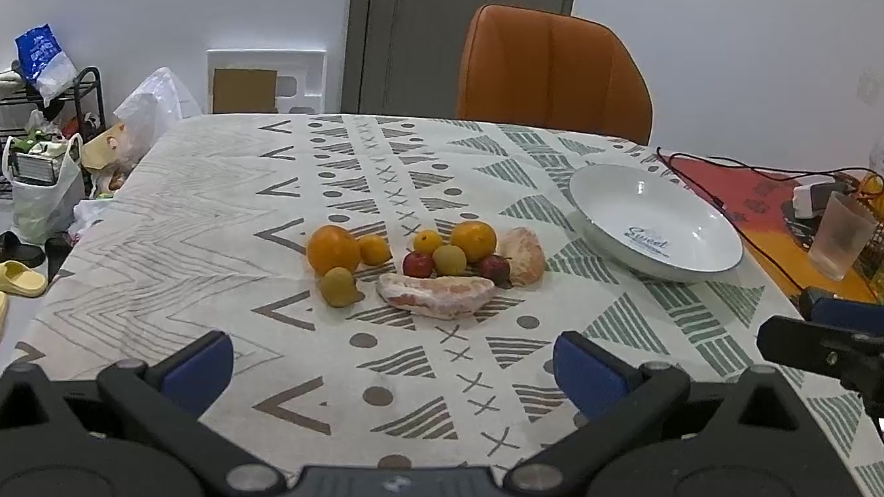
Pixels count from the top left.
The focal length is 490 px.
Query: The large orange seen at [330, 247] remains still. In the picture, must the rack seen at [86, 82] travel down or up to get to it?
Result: Down.
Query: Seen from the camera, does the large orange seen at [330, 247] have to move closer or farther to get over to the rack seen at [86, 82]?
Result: Farther.
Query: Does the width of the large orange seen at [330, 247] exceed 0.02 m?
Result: Yes.
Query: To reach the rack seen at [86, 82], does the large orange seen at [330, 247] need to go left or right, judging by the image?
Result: Left.
